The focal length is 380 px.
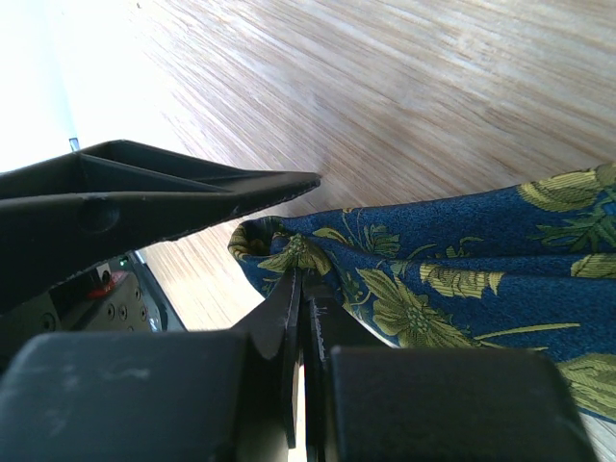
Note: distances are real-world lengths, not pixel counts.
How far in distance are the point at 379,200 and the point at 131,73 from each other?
0.829 feet

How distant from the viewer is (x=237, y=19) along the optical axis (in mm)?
156

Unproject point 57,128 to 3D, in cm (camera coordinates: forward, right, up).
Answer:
(63.7, -43.1, 17.4)

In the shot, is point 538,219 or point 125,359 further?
point 538,219

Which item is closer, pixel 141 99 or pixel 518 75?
pixel 518 75

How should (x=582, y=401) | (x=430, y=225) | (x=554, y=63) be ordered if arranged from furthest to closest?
1. (x=430, y=225)
2. (x=554, y=63)
3. (x=582, y=401)

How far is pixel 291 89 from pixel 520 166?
88mm

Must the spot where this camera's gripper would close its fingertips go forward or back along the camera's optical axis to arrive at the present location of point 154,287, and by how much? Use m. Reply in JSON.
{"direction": "forward", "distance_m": 0.313}

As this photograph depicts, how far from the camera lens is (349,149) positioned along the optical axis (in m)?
0.128

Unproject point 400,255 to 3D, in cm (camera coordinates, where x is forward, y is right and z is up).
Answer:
(11.4, 2.8, -0.8)

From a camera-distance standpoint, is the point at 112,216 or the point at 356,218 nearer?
the point at 112,216

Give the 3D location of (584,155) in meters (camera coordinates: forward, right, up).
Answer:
(0.076, 0.056, 0.015)

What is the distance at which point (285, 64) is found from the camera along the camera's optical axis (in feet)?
0.461

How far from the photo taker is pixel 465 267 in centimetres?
9.4

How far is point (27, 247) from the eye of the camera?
7.3 centimetres

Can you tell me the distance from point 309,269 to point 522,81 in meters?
0.086

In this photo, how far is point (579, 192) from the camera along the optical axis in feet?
0.236

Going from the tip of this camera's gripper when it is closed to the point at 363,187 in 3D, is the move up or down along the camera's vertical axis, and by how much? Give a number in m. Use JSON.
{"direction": "up", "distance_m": 0.033}

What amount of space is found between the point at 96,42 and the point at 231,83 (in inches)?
9.48

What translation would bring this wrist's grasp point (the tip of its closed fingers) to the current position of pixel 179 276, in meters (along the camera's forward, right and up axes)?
(0.215, -0.123, -0.027)

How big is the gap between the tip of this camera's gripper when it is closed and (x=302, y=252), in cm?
1.7

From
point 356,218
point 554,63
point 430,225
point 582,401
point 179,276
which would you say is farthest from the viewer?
point 179,276

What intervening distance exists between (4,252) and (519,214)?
0.104m

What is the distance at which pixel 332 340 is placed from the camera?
8.0 cm

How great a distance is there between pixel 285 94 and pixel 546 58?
0.304 feet

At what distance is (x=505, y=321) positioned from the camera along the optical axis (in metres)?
0.087

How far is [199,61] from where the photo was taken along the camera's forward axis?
0.632 ft
